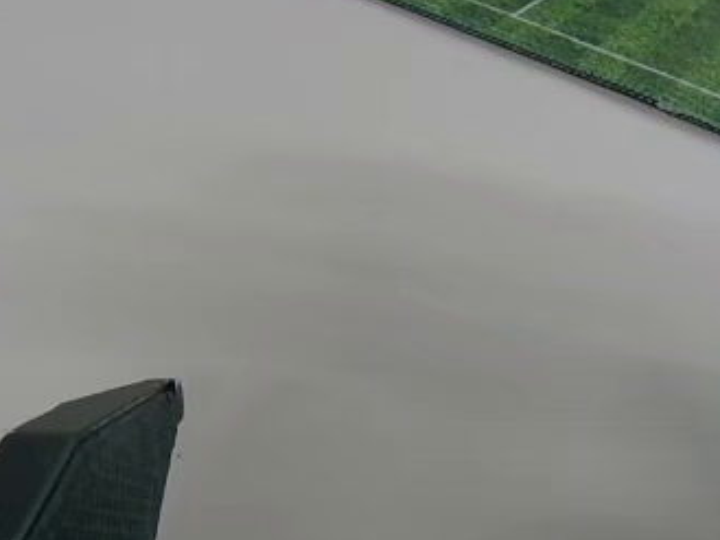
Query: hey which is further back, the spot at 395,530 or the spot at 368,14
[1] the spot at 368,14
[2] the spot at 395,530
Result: [1]
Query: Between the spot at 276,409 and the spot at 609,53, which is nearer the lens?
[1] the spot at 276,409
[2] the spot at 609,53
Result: [1]
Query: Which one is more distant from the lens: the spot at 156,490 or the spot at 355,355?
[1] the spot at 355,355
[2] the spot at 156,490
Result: [1]
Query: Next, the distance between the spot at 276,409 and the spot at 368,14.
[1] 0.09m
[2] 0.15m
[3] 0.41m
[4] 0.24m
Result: [2]
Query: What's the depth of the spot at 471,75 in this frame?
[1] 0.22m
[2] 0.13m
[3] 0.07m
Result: [1]
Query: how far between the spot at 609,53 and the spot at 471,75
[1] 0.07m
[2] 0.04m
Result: [2]
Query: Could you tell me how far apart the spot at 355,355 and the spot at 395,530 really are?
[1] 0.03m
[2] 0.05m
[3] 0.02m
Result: [1]
